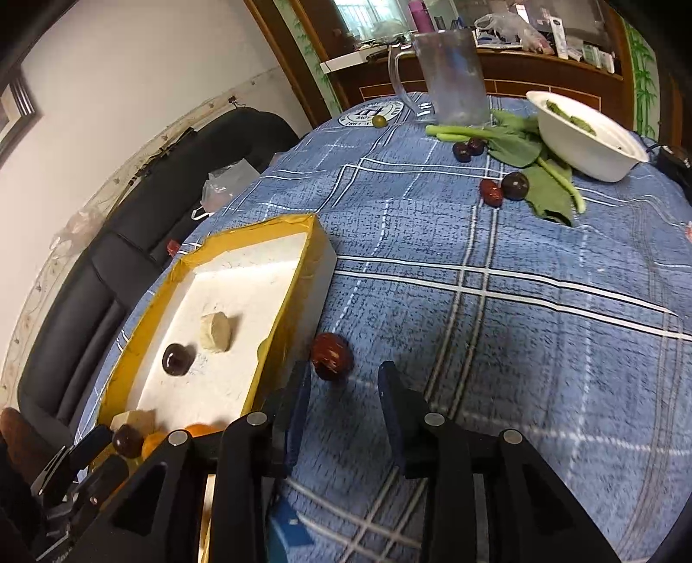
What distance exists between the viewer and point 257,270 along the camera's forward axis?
0.745 feet

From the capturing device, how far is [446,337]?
5.45 inches

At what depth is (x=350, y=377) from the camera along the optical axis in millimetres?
146

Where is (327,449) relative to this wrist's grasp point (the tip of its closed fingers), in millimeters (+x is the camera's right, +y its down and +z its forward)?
(-9, 43, -5)

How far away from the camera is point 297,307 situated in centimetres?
14.6

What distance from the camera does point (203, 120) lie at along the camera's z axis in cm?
94.8

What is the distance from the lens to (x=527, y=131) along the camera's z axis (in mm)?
205

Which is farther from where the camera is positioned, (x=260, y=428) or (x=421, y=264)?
(x=421, y=264)

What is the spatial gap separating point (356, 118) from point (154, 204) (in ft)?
2.648

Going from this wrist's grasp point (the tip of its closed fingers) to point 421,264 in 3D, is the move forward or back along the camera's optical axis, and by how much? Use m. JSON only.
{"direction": "forward", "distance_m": 0.043}

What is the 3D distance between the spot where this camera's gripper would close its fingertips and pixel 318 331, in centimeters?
4.9

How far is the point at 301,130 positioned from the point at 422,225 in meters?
1.539

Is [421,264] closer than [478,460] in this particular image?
No

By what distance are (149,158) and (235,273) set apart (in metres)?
1.112

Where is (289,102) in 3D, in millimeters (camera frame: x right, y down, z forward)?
(-306, -1162, 1245)

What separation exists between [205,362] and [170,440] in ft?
0.472

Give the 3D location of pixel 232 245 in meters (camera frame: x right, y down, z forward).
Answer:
(-0.097, -0.047, 0.220)

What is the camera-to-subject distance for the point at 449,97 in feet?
0.781

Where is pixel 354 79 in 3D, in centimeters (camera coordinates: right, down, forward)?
(5.5, -93.1, 84.3)

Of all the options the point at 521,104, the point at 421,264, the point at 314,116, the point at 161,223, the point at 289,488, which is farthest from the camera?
the point at 314,116

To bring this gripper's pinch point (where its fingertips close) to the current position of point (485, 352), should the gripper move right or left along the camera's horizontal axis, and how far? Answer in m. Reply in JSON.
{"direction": "right", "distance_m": 0.075}

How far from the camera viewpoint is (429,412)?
0.264 feet

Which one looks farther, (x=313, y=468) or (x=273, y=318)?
(x=273, y=318)

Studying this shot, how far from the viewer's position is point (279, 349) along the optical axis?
127 millimetres

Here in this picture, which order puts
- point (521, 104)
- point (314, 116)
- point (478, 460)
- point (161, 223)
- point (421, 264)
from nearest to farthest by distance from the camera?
point (478, 460), point (421, 264), point (521, 104), point (161, 223), point (314, 116)

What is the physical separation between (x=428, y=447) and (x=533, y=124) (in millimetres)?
352

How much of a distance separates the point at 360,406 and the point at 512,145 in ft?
0.920
